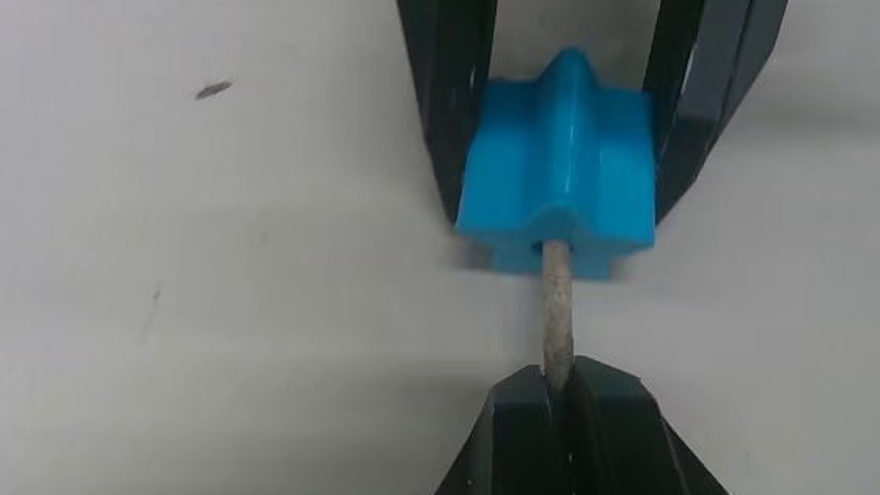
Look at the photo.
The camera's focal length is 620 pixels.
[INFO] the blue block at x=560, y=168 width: 31 mm
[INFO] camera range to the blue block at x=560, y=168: 97 mm
